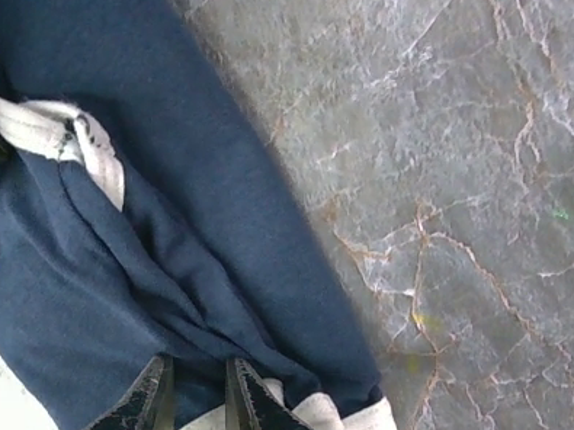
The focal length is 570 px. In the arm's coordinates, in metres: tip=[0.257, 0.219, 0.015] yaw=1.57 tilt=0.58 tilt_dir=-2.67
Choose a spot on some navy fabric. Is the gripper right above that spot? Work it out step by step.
Navy fabric: at (208, 270)
Going straight down, the gripper lands at: (200, 372)
Error right in the picture ≈ 0.003 m
Error up in the picture ≈ 0.029 m
Picture right, in the arm's axes = (cos(yaw), sin(yaw)) = (cos(1.57), sin(1.57)) = (0.001, 1.000)
Picture up, in the arm's axes = (-sin(yaw), cos(yaw)) = (-1.000, 0.001)
Move = error right * picture right + error up * picture up = 0.003 * (0.001, 1.000) + 0.029 * (-1.000, 0.001) = (-0.029, 0.003) m
Goal = tip + move = (0.257, 0.219) + (-0.029, 0.003) = (0.228, 0.222) m
Length of the move = sqrt((-0.029)^2 + 0.003^2) = 0.029 m
Lined up (within 0.02 m)? 0.029 >= 0.02, so no
